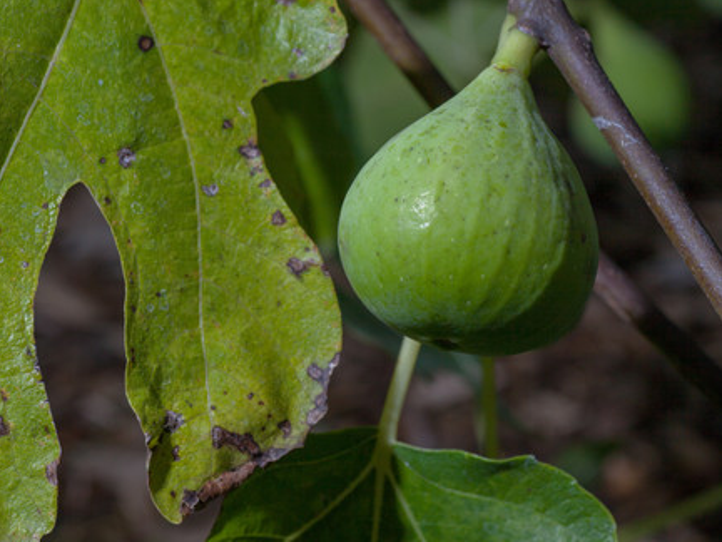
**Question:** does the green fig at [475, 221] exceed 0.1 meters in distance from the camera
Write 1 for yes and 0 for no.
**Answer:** 1

